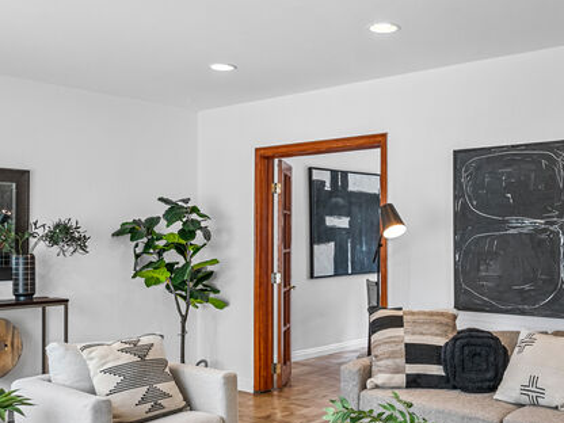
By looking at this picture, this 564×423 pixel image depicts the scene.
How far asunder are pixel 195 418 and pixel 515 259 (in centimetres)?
208

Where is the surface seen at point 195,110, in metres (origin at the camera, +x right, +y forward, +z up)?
(-0.72, 6.32, 0.89)

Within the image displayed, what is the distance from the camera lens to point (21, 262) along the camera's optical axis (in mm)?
5024

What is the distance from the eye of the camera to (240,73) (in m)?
4.89

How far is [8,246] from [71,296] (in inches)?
25.0

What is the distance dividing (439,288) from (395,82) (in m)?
1.48

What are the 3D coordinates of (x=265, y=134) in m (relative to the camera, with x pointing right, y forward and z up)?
(-0.11, 5.75, 0.62)

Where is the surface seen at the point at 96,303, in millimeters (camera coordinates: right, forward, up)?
(-1418, 5650, -730)

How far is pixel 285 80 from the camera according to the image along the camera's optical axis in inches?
199

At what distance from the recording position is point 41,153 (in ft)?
17.6

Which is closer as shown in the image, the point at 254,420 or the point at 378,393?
the point at 378,393

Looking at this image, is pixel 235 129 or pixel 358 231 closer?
pixel 235 129

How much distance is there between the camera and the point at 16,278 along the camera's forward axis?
504 centimetres

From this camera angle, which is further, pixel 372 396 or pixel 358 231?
pixel 358 231

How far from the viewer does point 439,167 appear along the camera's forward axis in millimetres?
4519

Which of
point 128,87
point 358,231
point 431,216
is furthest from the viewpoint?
point 358,231

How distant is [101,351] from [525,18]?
107 inches

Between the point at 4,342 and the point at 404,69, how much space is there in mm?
3257

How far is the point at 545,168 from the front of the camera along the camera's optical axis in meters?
3.95

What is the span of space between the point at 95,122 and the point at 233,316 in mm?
1923

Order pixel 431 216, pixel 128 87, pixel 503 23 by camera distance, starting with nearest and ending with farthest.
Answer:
pixel 503 23
pixel 431 216
pixel 128 87

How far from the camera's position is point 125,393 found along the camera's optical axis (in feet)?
10.9

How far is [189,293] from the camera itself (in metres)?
5.71
